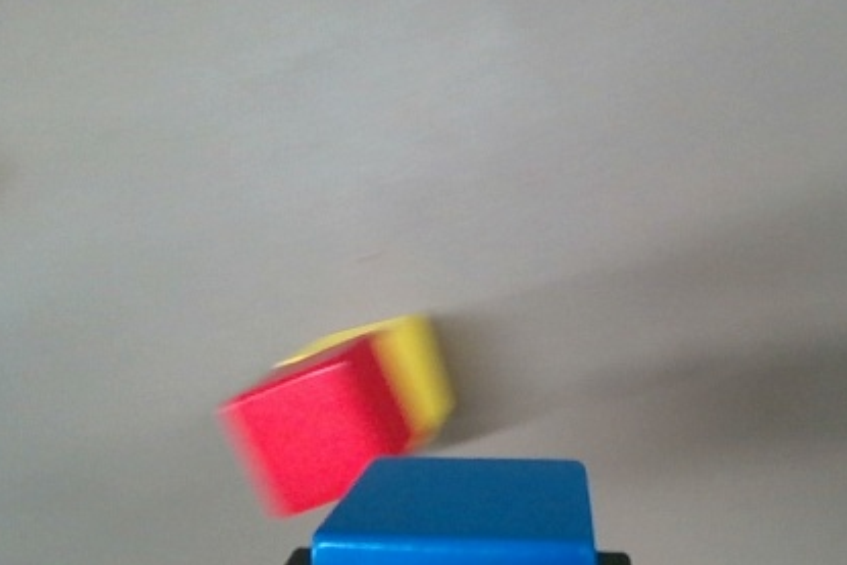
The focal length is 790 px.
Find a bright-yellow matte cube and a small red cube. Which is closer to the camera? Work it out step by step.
Bright-yellow matte cube: at (405, 337), depth ~ 35.3 cm
Small red cube: at (311, 427), depth ~ 28.0 cm
Comparison: 28.0 < 35.3
Answer: small red cube
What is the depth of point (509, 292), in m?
0.37
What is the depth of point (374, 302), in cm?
37.7
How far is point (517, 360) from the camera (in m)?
0.37
